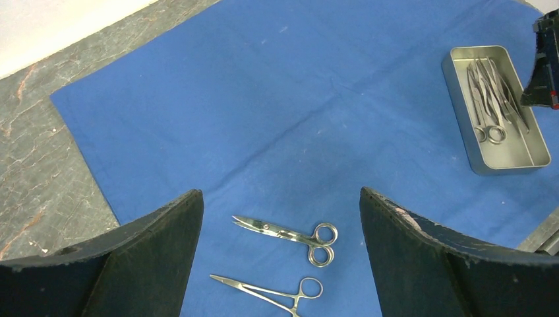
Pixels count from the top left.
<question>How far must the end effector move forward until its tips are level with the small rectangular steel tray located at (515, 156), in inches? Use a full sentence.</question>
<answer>To be level with the small rectangular steel tray located at (515, 156), the gripper must still advance 6.8 inches.</answer>
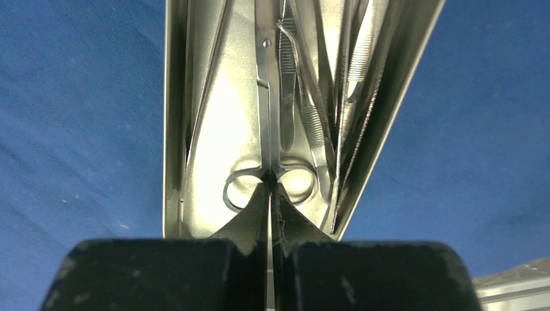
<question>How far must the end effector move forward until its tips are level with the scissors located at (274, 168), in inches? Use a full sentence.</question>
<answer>To be level with the scissors located at (274, 168), the gripper must still advance 0.4 inches.</answer>
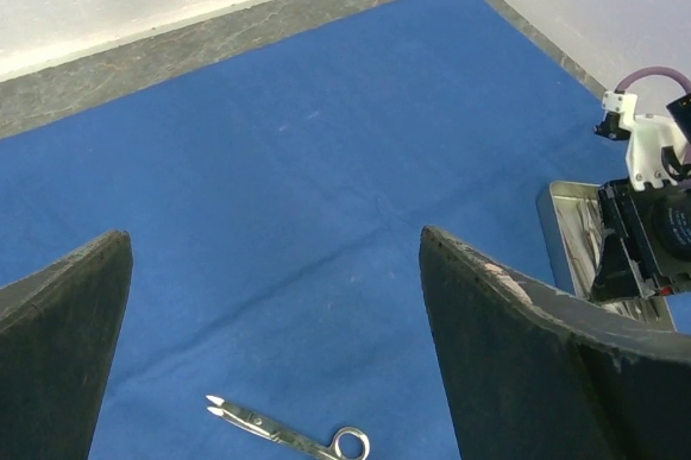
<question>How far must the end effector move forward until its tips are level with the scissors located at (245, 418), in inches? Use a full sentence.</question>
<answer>To be level with the scissors located at (245, 418), the gripper must still advance 1.3 inches.</answer>
